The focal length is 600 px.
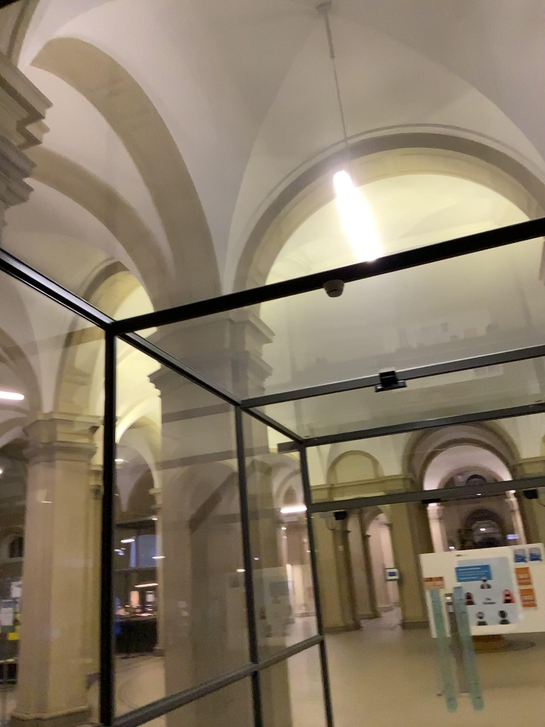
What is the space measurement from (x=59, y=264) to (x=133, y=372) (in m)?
0.83

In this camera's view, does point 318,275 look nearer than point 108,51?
No

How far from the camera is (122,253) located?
2.88 metres

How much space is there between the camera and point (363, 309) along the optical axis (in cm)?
374

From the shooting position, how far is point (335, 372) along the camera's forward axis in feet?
15.9

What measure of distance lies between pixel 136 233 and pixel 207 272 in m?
0.51

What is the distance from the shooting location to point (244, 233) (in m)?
2.83

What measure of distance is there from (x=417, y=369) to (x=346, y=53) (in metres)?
3.31

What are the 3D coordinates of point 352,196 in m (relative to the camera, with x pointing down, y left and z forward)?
(-0.69, -0.35, 2.63)

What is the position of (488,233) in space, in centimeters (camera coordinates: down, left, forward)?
(-60, -106, 296)

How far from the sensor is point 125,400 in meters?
3.52

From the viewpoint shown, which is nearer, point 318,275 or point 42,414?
point 318,275

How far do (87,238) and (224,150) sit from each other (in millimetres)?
882

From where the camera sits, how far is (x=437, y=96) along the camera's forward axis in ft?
6.92

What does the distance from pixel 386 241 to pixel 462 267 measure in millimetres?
523

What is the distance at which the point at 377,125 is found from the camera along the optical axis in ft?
7.31

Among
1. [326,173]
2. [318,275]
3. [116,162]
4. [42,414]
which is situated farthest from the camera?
[42,414]

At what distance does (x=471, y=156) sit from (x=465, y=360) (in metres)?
2.57

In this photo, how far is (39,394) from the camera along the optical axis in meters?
4.48

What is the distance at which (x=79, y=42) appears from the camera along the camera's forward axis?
1.77m

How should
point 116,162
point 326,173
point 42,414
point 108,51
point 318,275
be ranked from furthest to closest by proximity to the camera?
point 42,414 → point 318,275 → point 326,173 → point 116,162 → point 108,51

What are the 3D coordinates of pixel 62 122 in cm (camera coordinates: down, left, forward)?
(-81, 72, 209)

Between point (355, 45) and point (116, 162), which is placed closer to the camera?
point (355, 45)
